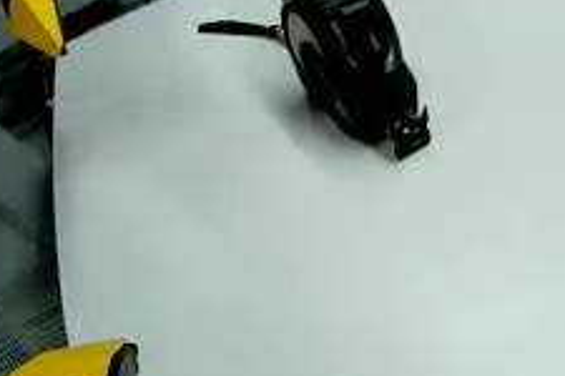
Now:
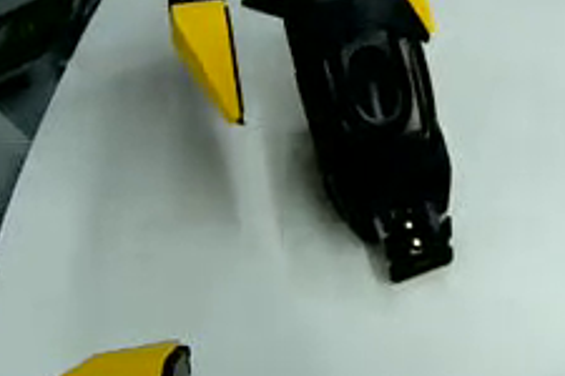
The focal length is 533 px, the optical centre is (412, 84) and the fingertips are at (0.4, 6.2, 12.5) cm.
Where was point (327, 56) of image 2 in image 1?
[333, 17]
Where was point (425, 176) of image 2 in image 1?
[405, 94]
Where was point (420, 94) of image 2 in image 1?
[394, 37]
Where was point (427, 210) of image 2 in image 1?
[409, 114]
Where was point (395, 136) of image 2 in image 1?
[381, 71]
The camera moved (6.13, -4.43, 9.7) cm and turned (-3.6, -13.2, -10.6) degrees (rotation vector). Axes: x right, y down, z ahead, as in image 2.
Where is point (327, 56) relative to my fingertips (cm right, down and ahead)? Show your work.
In image 1: (333, 17)
Lens distortion: small
Corrected for the turn = (333, 17) rotated by (3.6, 13.2, 10.6) degrees = (473, -19)
Shift in x = 473 − 327 = 146 px
Pixels from centre = 473 − 412 = 61 px
Depth = (focal length × move right − pixels from centre × move ahead) ÷ shift = (533 × 6.13 − 61 × 9.7) ÷ 146 = (3267.29 − 591.7) ÷ 146 = 2675.59 ÷ 146 = 18.3 cm
Right of the camera = (x − centre x) × depth ÷ focal length = (327 − 412) × 18.3 ÷ 533 = -2.9 cm
Down from the camera = (y − centre y) × depth ÷ focal length = (56 − 84) × 18.3 ÷ 533 = -1.0 cm
From the fingertips = (right, down, depth) − fingertips = (-2.9, -1.0, 18.3) − (0.4, 6.2, 12.5) = (-3.3, -7.2, 5.8) cm
Between the fingers? no
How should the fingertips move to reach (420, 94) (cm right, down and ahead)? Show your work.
In image 1: (394, 37)
Lens distortion: small
Corrected for the turn = (394, 37) rotated by (3.6, 13.2, 10.6) degrees = (530, 11)
Shift in x = 530 − 420 = 110 px
Pixels from centre = 530 − 412 = 118 px
Depth = (focal length × move right − pixels from centre × move ahead) ÷ shift = (533 × 6.13 − 118 × 9.7) ÷ 110 = (3267.29 − 1144.6) ÷ 110 = 2122.69 ÷ 110 = 19.3 cm
Right of the camera = (x − centre x) × depth ÷ focal length = (420 − 412) × 19.3 ÷ 533 = 0.3 cm
Down from the camera = (y − centre y) × depth ÷ focal length = (94 − 84) × 19.3 ÷ 533 = 0.4 cm
From the fingertips = (right, down, depth) − fingertips = (0.3, 0.4, 19.3) − (0.4, 6.2, 12.5) = (-0.1, -5.8, 6.8) cm
Between the fingers? no
